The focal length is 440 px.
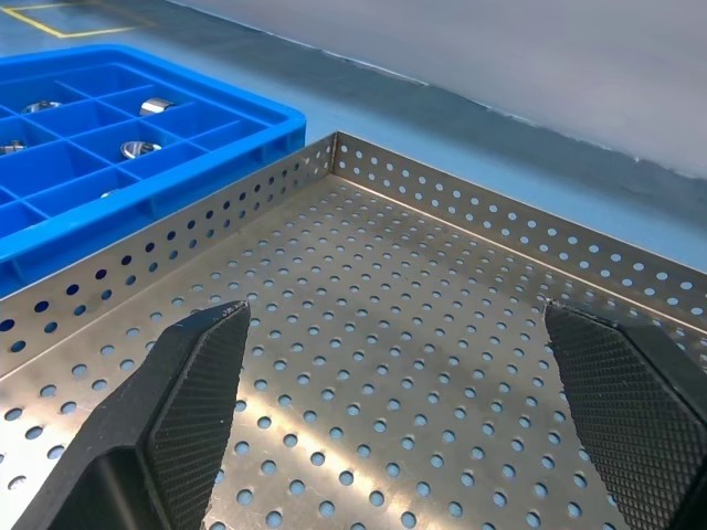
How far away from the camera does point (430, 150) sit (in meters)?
0.493

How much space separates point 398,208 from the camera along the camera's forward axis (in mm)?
391

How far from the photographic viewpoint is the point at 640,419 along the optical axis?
0.069m

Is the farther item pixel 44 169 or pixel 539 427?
pixel 44 169

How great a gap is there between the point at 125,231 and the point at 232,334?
0.626ft

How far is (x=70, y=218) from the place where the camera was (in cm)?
21.7

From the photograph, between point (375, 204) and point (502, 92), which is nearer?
point (375, 204)

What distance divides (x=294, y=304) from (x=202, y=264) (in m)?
0.071

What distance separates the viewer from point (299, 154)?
0.355 metres

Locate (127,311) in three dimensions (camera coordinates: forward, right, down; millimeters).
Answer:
(256, -130, 27)

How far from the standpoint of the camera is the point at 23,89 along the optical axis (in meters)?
0.378

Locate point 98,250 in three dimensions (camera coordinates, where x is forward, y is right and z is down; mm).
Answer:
(238, -136, -9)

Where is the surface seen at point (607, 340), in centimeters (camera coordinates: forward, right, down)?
(7.8, 4.7, 1.3)

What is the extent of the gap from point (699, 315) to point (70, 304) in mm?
409

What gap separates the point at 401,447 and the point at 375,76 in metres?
0.584

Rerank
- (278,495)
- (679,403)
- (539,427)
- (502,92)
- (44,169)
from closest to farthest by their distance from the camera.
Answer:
(679,403), (278,495), (539,427), (44,169), (502,92)

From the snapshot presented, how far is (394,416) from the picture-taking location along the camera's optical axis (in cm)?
23.0

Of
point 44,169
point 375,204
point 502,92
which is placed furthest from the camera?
point 502,92

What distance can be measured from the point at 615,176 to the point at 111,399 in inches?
22.96

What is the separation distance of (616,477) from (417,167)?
1.033ft

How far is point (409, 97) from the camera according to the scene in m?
0.614

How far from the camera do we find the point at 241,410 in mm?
222

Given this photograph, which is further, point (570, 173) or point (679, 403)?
point (570, 173)
